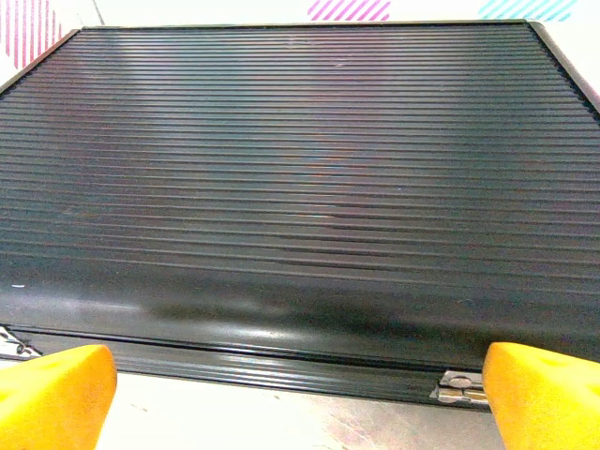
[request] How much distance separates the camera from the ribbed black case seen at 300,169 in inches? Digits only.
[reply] 5.3
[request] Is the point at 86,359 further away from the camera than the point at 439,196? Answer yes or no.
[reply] No.
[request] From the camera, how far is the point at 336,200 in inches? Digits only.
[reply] 4.8
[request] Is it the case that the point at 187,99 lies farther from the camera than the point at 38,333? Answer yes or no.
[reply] Yes.
